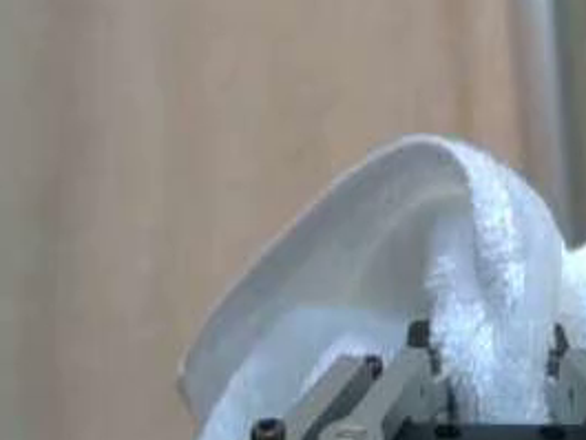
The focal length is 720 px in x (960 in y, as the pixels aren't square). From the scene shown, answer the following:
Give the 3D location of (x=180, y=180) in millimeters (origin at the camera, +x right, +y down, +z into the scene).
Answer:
(-62, -19, 434)

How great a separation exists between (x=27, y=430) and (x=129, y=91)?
13.6 cm

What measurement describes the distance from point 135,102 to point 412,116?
217 millimetres

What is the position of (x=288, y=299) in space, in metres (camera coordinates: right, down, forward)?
(0.000, 0.019, 0.246)

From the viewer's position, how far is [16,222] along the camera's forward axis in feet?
1.263

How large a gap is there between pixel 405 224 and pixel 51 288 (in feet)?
0.758

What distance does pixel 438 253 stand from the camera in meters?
0.205

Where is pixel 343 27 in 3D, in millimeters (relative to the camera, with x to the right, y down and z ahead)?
(36, -104, 514)

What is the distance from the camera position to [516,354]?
0.179m

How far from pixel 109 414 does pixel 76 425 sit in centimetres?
1.6

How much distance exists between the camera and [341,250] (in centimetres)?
23.3

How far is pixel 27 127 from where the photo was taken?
391 mm

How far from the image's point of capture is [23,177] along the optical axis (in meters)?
0.388

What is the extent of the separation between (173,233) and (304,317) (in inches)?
8.00

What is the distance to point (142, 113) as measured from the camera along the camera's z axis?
425 mm

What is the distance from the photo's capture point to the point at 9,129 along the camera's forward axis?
1.266ft

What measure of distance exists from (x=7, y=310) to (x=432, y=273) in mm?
245

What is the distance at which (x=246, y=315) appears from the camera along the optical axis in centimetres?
25.1
